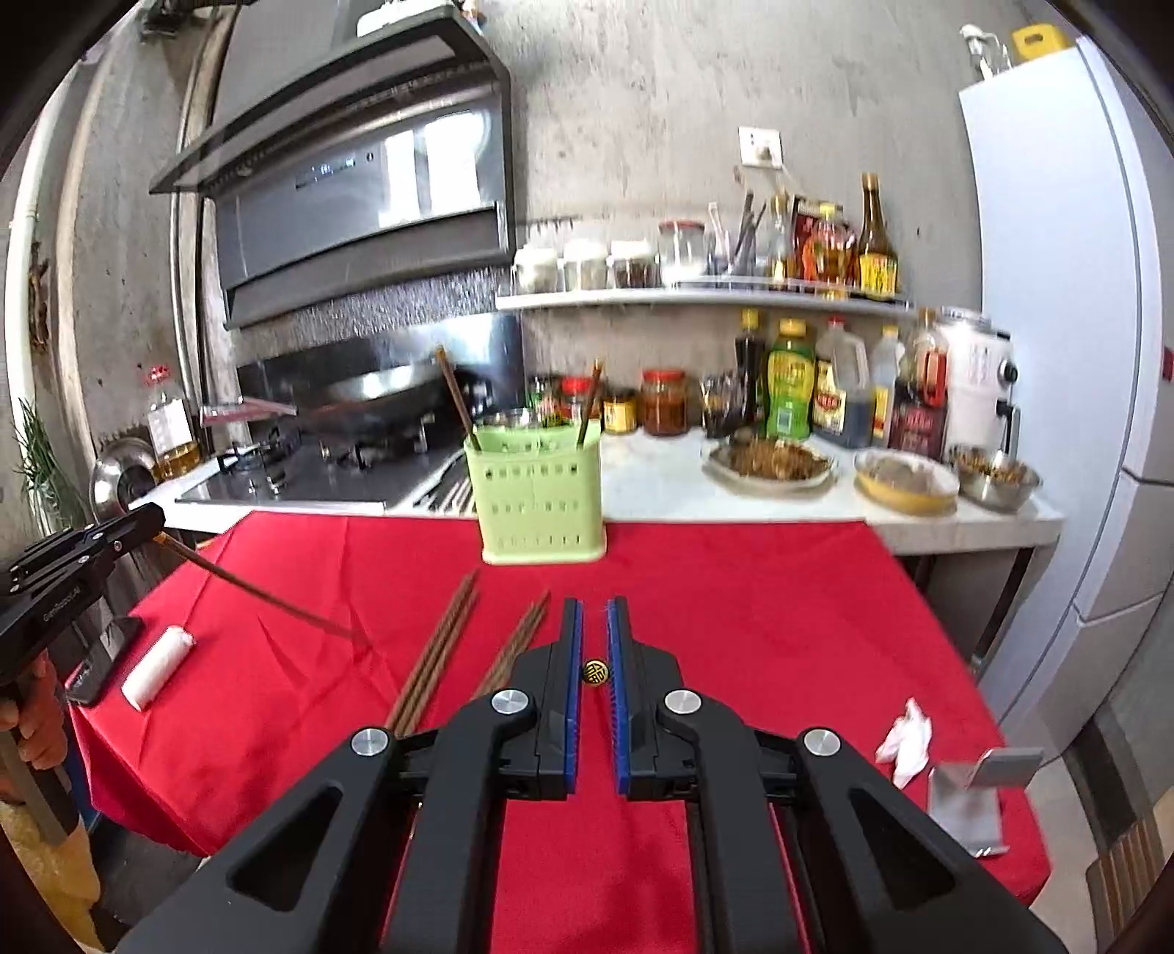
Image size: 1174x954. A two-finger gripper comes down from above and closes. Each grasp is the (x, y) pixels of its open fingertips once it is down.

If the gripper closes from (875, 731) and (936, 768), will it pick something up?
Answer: Yes

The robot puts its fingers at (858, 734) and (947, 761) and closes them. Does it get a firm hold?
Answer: Yes

